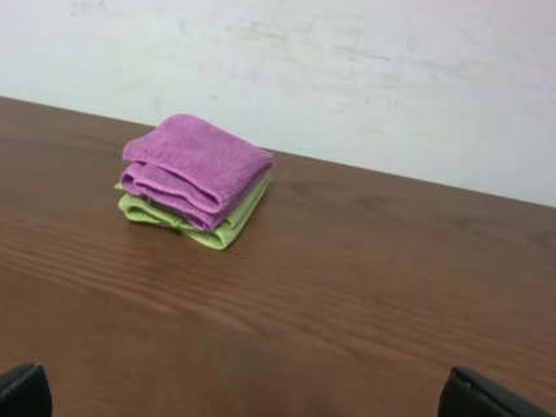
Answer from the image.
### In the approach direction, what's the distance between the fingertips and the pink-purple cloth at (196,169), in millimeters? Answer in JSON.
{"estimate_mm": 299}

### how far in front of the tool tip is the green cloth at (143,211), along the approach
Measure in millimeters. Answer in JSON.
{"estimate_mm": 310}

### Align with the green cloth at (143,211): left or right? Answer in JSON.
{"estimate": "left"}

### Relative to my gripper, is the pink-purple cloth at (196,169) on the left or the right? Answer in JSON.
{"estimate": "left"}

